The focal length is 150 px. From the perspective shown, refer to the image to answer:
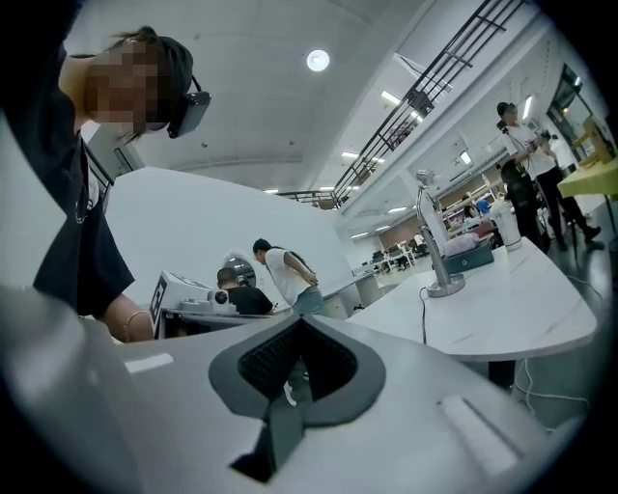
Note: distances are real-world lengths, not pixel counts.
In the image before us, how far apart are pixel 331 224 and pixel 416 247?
580.1 cm

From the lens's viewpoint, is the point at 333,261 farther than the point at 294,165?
No

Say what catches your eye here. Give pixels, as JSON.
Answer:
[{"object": "lamp", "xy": [436, 245]}, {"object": "table", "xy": [513, 309]}, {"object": "teal box", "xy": [469, 259]}]

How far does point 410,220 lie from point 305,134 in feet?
19.318

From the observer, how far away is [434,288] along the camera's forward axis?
1.317 ft

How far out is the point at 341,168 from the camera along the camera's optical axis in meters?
6.126

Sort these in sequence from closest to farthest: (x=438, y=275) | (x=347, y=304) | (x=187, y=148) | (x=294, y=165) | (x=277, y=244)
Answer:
(x=438, y=275) → (x=347, y=304) → (x=277, y=244) → (x=187, y=148) → (x=294, y=165)

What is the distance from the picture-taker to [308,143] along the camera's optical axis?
4862 mm

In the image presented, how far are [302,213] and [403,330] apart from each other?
2249mm

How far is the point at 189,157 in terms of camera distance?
375.8cm

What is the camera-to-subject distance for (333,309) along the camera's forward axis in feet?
4.642

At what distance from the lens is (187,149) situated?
3.443 metres

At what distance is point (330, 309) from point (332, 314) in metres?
0.055

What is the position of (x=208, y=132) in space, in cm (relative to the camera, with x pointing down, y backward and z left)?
(-333.7, -331.0, 294.5)

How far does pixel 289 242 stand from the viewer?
2.126 meters

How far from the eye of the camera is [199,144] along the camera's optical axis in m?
3.509

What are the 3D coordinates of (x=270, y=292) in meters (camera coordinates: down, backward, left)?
(0.633, -1.758, 0.434)

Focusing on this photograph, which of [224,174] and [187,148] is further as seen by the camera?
[224,174]
